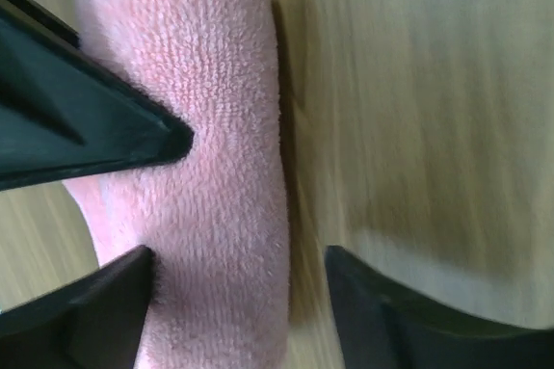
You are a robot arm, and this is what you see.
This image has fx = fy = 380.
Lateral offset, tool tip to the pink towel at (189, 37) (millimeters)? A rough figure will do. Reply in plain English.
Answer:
15 millimeters left to line up with the pink towel at (189, 37).
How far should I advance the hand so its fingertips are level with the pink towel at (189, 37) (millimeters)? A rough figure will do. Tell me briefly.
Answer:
Something like 39 millimeters.
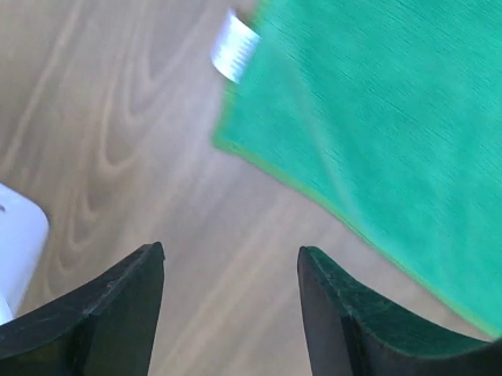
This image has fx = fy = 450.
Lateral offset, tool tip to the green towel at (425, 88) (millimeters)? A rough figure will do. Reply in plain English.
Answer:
92 millimeters right to line up with the green towel at (425, 88).
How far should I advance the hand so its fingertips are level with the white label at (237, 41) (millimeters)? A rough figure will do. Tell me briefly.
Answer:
Something like 119 millimeters.
